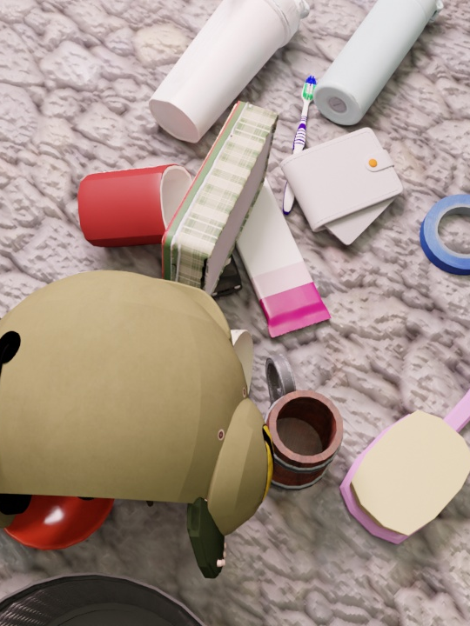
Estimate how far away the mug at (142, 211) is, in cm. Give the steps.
Opposite edges: (77, 193), (186, 193)
Physical size across the line of sight ≈ 11.6 cm
Size in the image = 186 - 77 = 109 px
Focal length ≈ 800 px
Depth = focal length × physical size / size in the image = 800 × 11.6 / 109 = 85.1 cm
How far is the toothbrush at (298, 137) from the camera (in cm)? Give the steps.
Opposite edges: (311, 75), (285, 214)
Physical size across the line of sight ≈ 16.4 cm
Size in the image = √((311 - 285)² + (214 - 75)²) = 141 px
Depth = focal length × physical size / size in the image = 800 × 16.4 / 141 = 93.0 cm
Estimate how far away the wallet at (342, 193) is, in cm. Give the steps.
Opposite edges: (298, 152), (351, 243)
Physical size across the line of sight ≈ 11.7 cm
Size in the image = √((351 - 298)² + (243 - 152)²) = 105 px
Depth = focal length × physical size / size in the image = 800 × 11.7 / 105 = 89.1 cm
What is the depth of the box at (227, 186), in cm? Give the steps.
Opposite edges: (256, 105), (179, 283)
Physical size across the line of sight ≈ 19.4 cm
Size in the image = √((256 - 179)² + (283 - 105)²) = 194 px
Depth = focal length × physical size / size in the image = 800 × 19.4 / 194 = 80.0 cm
